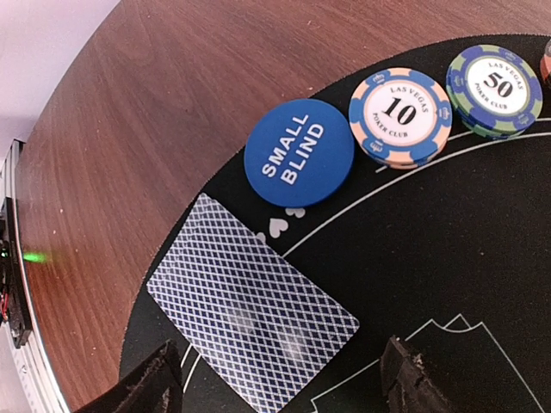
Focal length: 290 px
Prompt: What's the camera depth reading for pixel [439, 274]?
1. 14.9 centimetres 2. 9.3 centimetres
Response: 2

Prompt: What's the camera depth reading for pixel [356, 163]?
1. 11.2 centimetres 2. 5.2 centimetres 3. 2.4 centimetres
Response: 1

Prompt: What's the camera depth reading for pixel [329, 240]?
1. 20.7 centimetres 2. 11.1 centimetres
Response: 2

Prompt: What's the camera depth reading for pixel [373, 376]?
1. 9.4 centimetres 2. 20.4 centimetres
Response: 1

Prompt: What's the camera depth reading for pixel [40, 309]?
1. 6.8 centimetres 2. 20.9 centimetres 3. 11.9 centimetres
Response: 2

